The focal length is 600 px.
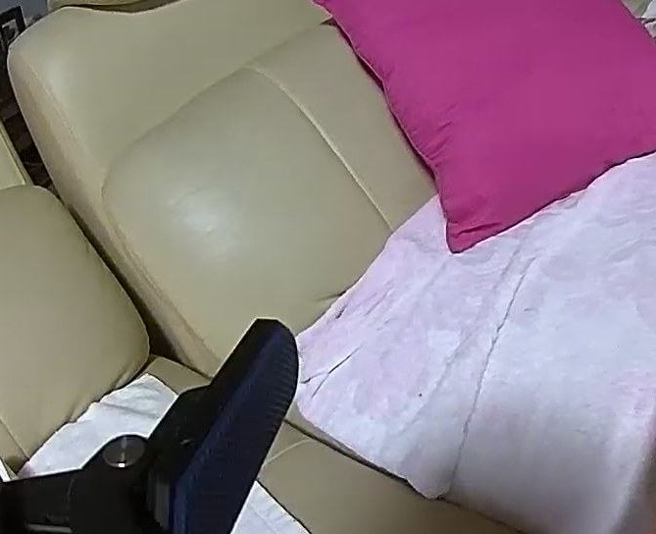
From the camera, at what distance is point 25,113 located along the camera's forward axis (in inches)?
29.67

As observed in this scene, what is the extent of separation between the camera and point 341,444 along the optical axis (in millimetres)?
555

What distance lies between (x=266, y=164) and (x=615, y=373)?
0.41 metres

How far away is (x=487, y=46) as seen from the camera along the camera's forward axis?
0.63 meters

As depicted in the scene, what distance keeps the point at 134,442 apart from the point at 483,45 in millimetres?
638

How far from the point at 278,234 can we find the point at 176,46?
281mm

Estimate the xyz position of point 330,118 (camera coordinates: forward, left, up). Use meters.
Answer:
(0.678, -0.001, 0.167)

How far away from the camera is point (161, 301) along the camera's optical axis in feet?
2.21

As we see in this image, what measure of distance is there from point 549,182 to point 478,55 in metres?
0.16

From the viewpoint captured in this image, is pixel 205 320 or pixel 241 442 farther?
pixel 205 320

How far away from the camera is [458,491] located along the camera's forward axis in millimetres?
454

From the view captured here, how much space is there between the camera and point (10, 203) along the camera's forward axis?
2.294 ft

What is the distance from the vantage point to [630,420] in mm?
392

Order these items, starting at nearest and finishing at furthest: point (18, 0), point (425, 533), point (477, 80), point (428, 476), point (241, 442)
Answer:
point (241, 442), point (425, 533), point (428, 476), point (477, 80), point (18, 0)

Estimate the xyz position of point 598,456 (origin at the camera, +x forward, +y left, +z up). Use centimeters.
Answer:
(39.1, -18.4, -14.4)

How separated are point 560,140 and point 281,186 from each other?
308 mm

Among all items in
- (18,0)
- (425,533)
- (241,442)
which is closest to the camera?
(241,442)

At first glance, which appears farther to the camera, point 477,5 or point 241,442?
point 477,5

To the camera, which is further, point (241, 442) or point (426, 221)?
point (426, 221)

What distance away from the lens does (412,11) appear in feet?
2.14

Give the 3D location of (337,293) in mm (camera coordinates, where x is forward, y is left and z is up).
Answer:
(646, -10, -27)

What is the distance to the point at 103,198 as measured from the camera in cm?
66.9

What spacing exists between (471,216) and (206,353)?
332mm
